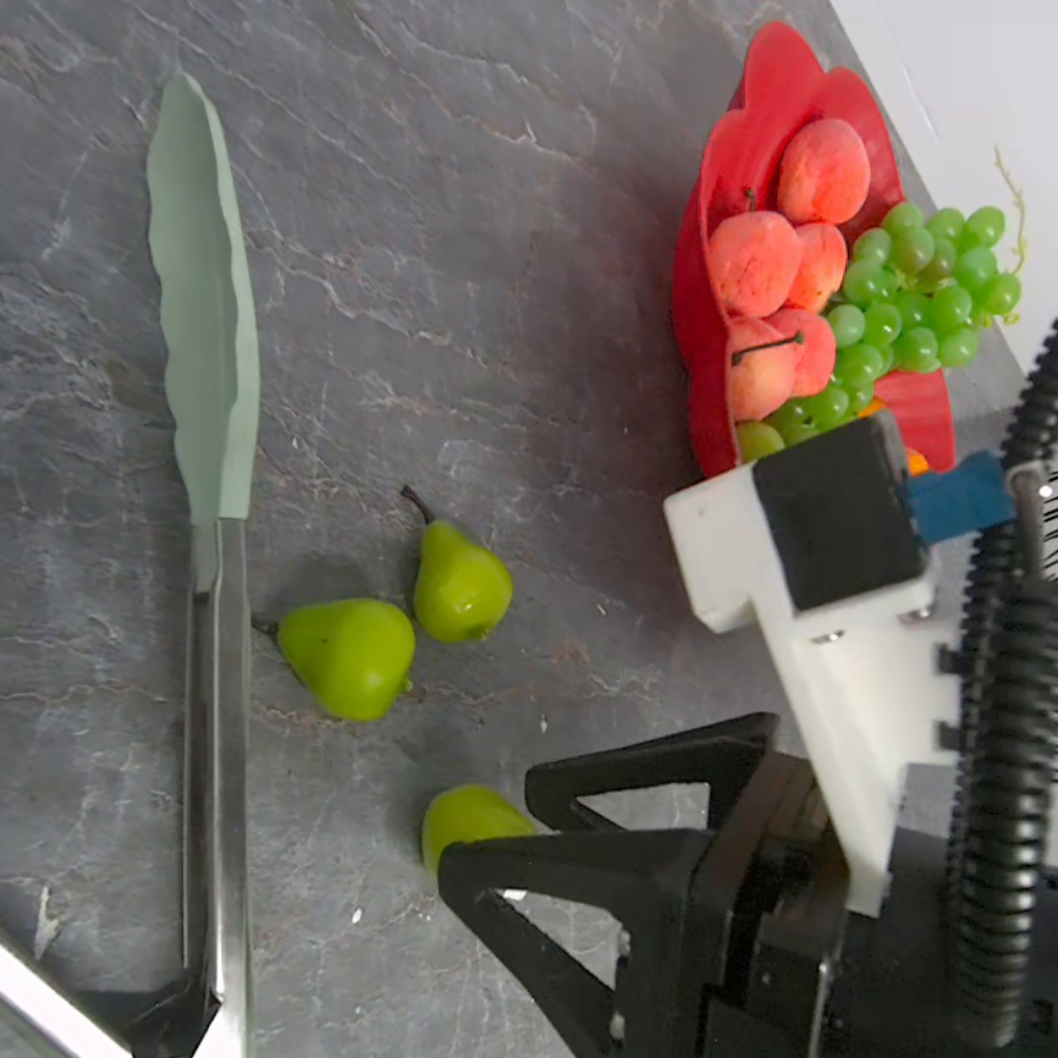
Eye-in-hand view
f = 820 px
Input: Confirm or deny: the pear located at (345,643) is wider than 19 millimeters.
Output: Yes
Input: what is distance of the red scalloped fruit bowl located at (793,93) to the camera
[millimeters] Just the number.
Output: 366
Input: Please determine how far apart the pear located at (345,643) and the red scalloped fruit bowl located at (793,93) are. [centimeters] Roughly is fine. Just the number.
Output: 33
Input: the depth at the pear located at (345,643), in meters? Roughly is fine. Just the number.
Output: 0.21
